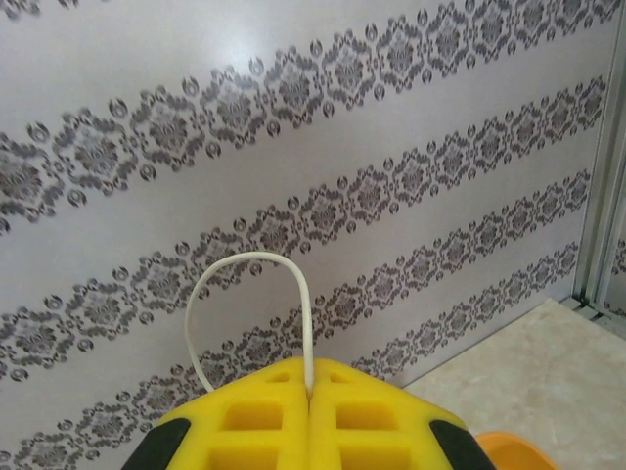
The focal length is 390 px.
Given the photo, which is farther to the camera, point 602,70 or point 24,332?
point 602,70

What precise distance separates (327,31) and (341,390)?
346 millimetres

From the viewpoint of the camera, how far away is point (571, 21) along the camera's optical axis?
44.9 centimetres

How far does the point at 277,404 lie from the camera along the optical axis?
71 millimetres

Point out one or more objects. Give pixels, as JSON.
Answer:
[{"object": "thin white wire", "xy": [249, 257]}]

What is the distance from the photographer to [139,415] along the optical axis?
42.4cm

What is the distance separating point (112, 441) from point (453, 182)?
498 mm

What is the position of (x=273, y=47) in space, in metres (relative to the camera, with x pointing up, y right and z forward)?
(0.165, -0.029, 0.332)

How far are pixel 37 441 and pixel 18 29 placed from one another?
37.6cm

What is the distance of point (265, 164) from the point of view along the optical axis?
0.372m

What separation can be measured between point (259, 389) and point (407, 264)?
0.453 meters

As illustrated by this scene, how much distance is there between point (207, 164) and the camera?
34.9 cm

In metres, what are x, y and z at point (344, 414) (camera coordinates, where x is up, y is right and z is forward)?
(-0.033, 0.007, 0.072)

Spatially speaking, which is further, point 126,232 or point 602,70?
point 602,70

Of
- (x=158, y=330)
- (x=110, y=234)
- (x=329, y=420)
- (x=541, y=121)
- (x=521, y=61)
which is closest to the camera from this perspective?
(x=329, y=420)

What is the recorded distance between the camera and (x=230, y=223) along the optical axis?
38.1 centimetres

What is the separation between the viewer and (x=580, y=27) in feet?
1.505

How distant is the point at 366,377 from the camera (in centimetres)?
8.1
